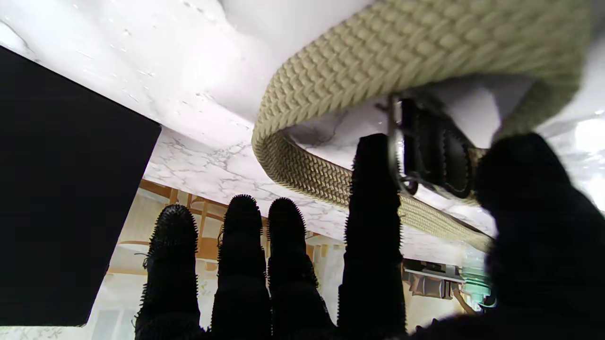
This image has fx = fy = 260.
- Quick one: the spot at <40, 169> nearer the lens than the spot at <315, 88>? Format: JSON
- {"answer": false}
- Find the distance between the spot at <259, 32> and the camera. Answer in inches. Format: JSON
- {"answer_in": 4}
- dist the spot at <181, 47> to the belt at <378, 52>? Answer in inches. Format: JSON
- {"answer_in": 3}
